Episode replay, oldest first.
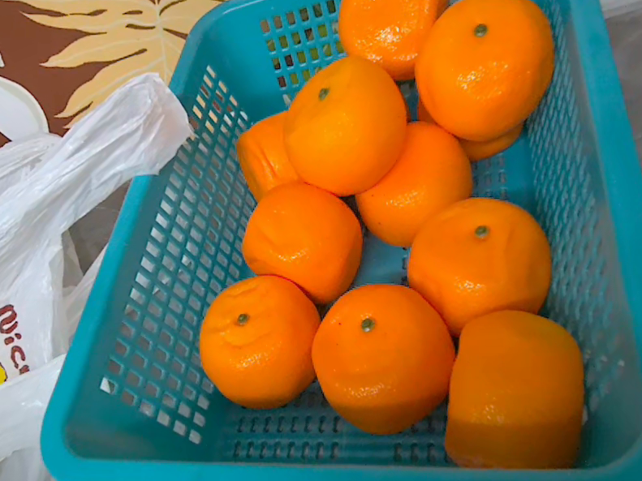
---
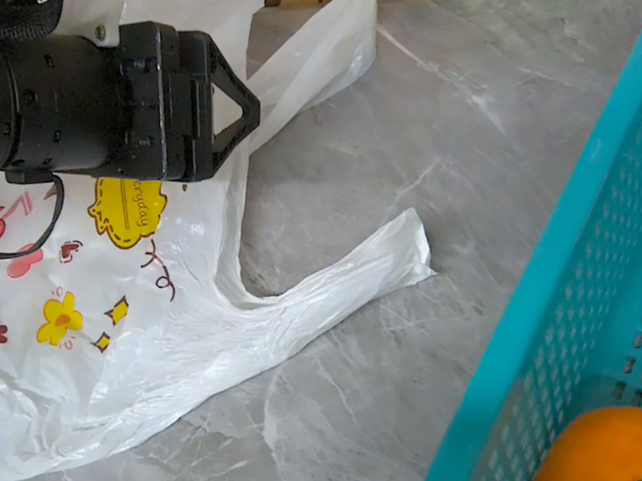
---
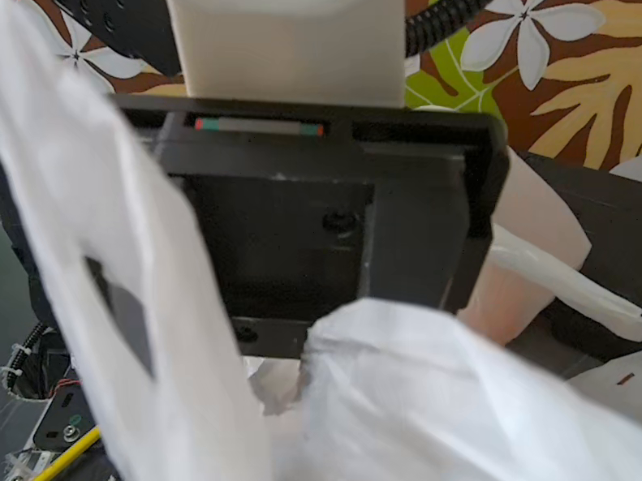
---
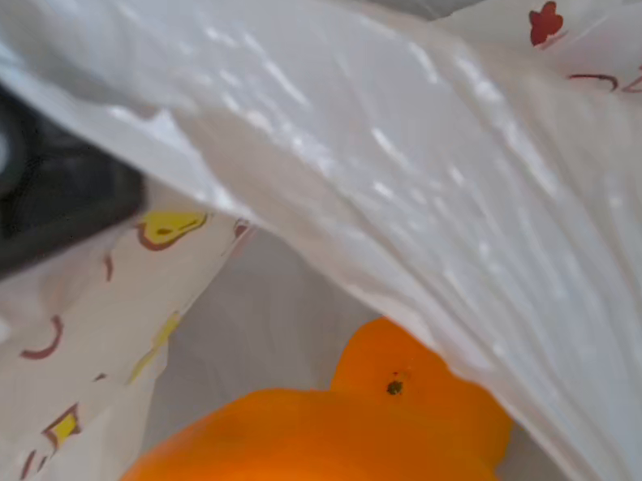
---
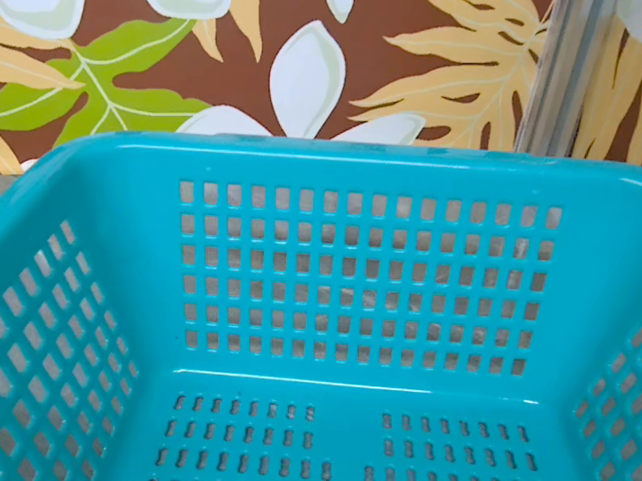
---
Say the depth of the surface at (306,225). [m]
0.248 m.
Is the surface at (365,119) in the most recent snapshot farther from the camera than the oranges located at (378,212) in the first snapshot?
Yes.
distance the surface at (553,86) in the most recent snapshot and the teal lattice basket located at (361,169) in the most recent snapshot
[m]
0.334 m.
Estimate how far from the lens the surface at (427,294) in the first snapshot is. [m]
0.299 m.
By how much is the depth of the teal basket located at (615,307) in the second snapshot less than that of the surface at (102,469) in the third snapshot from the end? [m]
0.106 m.
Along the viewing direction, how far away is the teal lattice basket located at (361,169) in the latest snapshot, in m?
0.239 m.
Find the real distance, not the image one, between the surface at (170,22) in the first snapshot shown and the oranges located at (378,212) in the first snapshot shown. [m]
0.279 m.
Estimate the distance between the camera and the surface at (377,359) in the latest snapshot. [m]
0.266 m.
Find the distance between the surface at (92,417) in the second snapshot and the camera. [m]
0.326 m.
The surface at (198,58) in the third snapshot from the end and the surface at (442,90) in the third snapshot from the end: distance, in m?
0.591 m.
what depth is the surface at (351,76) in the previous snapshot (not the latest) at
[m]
0.066 m.
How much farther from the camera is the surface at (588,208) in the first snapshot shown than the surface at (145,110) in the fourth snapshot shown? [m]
0.186 m.
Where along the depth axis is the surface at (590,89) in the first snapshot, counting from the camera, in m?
0.263 m.
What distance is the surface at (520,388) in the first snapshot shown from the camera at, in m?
0.223 m.
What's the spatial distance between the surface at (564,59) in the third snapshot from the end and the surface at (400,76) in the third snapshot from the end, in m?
0.601 m.
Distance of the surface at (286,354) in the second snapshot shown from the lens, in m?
0.329 m.
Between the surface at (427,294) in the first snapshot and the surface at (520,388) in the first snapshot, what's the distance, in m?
0.085 m.
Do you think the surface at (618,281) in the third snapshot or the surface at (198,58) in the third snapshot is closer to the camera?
The surface at (198,58) in the third snapshot.
